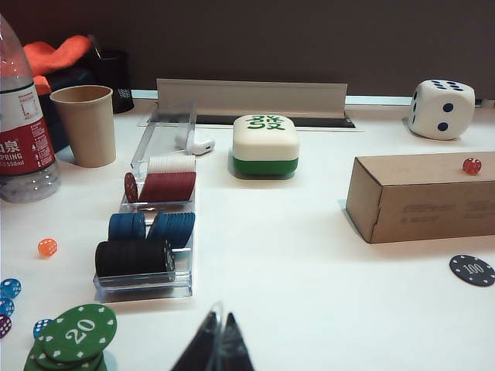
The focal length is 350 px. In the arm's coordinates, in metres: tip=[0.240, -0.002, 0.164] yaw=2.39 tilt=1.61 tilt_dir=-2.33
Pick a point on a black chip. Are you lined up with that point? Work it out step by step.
Black chip: at (472, 270)
Spot straight below the gripper: below the picture
Offset right in the picture ≈ 0.207 m
Offset up in the picture ≈ 0.187 m
Picture right, in the arm's axes = (cos(yaw), sin(yaw)) = (cos(2.39), sin(2.39)) = (-0.731, 0.683)
Picture up, in the arm's axes = (-sin(yaw), cos(yaw)) = (-0.683, -0.731)
Move = offset right × picture right + offset up × picture up = 0.207 × (-0.731, 0.683) + 0.187 × (-0.683, -0.731) = (-0.279, 0.005) m
Target = tip + move = (0.240, -0.002) + (-0.279, 0.005) = (-0.039, 0.003) m
Distance to move = √((-0.279)² + 0.005²) = 0.279 m
Lined up (within 0.02 m)? 0.279 ≥ 0.02, so no
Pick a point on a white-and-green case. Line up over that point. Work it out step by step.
White-and-green case: at (265, 144)
Spot straight below the gripper: below the picture
Offset right in the picture ≈ 0.022 m
Offset up in the picture ≈ 0.345 m
Picture right, in the arm's axes = (cos(yaw), sin(yaw)) = (cos(2.39), sin(2.39)) = (-0.731, 0.683)
Picture up, in the arm's axes = (-sin(yaw), cos(yaw)) = (-0.683, -0.731)
Move = offset right × picture right + offset up × picture up = 0.022 × (-0.731, 0.683) + 0.345 × (-0.683, -0.731) = (-0.252, -0.237) m
Target = tip + move = (0.240, -0.002) + (-0.252, -0.237) = (-0.012, -0.239) m
Distance to move = √((-0.252)² + (-0.237)²) = 0.346 m
Already lined up (within 0.02 m)? 0.346 ≥ 0.02, so no
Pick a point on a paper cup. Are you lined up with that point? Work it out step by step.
Paper cup: at (84, 124)
Spot straight below the gripper: below the picture
Offset right in the picture ≈ -0.204 m
Offset up in the picture ≈ 0.359 m
Picture right, in the arm's axes = (cos(yaw), sin(yaw)) = (cos(2.39), sin(2.39)) = (-0.731, 0.683)
Picture up, in the arm's axes = (-sin(yaw), cos(yaw)) = (-0.683, -0.731)
Move = offset right × picture right + offset up × picture up = -0.204 × (-0.731, 0.683) + 0.359 × (-0.683, -0.731) = (-0.096, -0.402) m
Target = tip + move = (0.240, -0.002) + (-0.096, -0.402) = (0.144, -0.404) m
Distance to move = √((-0.096)² + (-0.402)²) = 0.413 m
Lined up (within 0.02 m)? 0.413 ≥ 0.02, so no
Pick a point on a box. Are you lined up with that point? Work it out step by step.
Box: at (421, 197)
Spot straight below the gripper: below the picture
Offset right in the picture ≈ 0.167 m
Offset up in the picture ≈ 0.227 m
Picture right, in the arm's axes = (cos(yaw), sin(yaw)) = (cos(2.39), sin(2.39)) = (-0.731, 0.683)
Picture up, in the arm's axes = (-sin(yaw), cos(yaw)) = (-0.683, -0.731)
Move = offset right × picture right + offset up × picture up = 0.167 × (-0.731, 0.683) + 0.227 × (-0.683, -0.731) = (-0.277, -0.052) m
Target = tip + move = (0.240, -0.002) + (-0.277, -0.052) = (-0.037, -0.054) m
Distance to move = √((-0.277)² + (-0.052)²) = 0.282 m
Lined up (within 0.02 m)? 0.282 ≥ 0.02, so no
